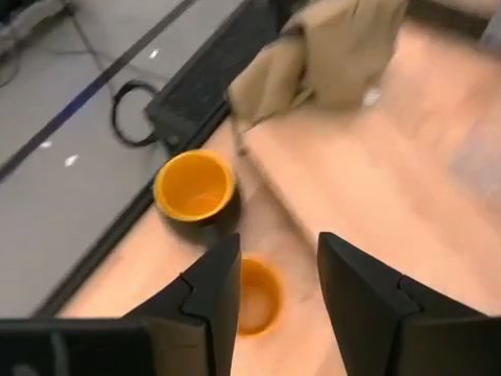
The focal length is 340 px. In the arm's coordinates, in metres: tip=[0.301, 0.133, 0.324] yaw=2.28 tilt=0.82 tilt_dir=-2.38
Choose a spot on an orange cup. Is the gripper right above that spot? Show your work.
Orange cup: at (256, 296)
Going straight down, the gripper lands at: (276, 331)
Offset right in the image: about -0.024 m
Offset up in the image: about 0.040 m
Image right, in the arm's axes = (cos(yaw), sin(yaw)) = (cos(2.28), sin(2.28)) = (-0.651, 0.759)
Image up, in the arm's axes = (-sin(yaw), cos(yaw)) = (-0.759, -0.651)
Move = offset right * image right + offset up * image up = -0.024 * (-0.651, 0.759) + 0.040 * (-0.759, -0.651) = (-0.015, -0.044) m
Target = tip + move = (0.301, 0.133) + (-0.015, -0.044) = (0.286, 0.089) m
Length of the move = sqrt((-0.015)^2 + (-0.044)^2) = 0.046 m
Lined up (within 0.02 m)? 0.046 >= 0.02, so no
